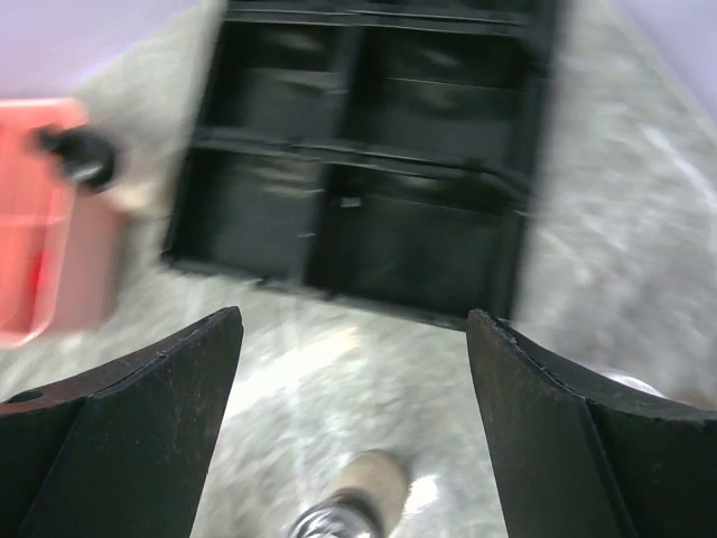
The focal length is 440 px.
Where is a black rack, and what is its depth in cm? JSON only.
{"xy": [360, 165], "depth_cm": 35.0}
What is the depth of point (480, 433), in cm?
38.2
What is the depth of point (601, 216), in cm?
38.5
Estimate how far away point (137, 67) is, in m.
0.518
